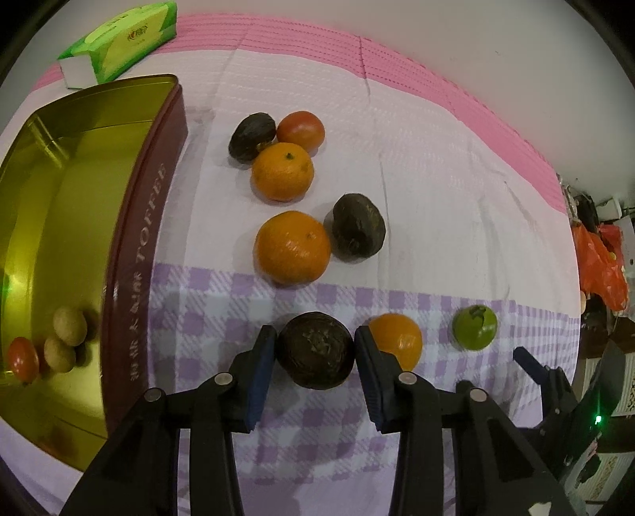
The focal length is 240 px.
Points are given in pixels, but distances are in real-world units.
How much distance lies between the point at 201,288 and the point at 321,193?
0.099 metres

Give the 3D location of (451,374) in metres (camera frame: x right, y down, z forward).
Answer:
(0.109, 0.083, 0.162)

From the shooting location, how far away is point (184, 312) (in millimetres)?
122

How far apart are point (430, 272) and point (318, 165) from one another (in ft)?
0.381

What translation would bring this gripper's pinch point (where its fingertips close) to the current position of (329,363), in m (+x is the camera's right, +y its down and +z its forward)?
(0.006, 0.008, -0.024)

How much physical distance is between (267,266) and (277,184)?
0.158ft

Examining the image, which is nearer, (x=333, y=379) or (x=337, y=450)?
(x=333, y=379)

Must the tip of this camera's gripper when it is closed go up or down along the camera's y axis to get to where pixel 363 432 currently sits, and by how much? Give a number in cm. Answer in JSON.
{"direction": "down", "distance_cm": 7.3}

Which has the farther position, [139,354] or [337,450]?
[337,450]

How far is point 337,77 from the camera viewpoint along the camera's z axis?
200mm

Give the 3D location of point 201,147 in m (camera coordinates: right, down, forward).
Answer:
(-0.081, -0.088, 0.145)

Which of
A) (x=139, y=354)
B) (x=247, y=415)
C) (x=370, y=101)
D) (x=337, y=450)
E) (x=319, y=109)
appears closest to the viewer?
(x=247, y=415)

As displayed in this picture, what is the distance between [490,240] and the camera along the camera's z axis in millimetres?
207

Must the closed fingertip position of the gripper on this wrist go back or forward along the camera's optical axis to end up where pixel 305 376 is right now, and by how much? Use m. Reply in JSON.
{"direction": "back", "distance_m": 0.025}

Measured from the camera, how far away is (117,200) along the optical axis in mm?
119

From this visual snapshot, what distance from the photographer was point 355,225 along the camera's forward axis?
0.129m

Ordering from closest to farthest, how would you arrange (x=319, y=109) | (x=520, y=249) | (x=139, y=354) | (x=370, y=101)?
(x=139, y=354) → (x=319, y=109) → (x=370, y=101) → (x=520, y=249)

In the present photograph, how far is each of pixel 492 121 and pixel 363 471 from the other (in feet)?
1.749

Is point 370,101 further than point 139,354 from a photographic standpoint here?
Yes

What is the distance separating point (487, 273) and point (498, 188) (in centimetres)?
13.3

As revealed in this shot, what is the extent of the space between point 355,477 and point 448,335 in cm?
12.9

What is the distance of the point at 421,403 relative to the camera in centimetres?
6.1

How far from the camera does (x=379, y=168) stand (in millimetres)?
182

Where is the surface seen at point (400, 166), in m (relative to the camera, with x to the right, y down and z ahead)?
(0.073, -0.090, 0.190)

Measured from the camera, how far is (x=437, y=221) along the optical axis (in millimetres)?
188

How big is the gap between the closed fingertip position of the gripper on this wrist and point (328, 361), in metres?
0.026

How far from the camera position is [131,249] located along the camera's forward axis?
0.302 ft
